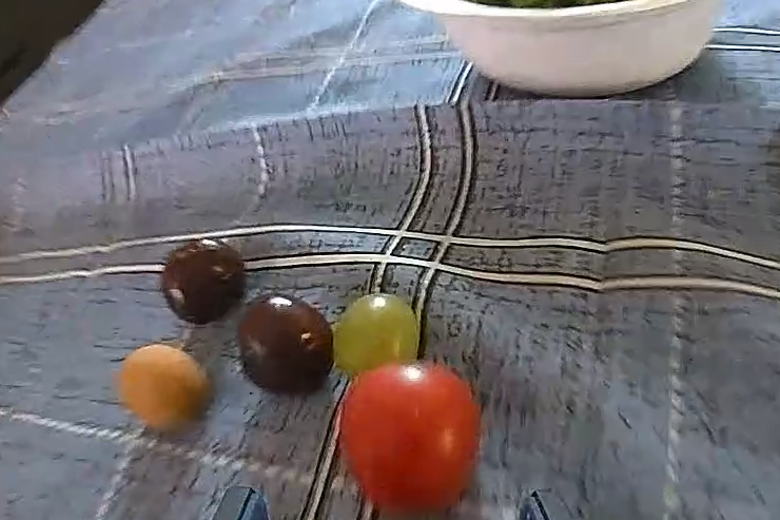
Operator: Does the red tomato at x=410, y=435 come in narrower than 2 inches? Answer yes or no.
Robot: Yes
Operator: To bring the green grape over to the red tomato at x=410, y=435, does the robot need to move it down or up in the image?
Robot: down
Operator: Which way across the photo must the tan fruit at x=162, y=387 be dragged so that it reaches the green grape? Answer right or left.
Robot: right
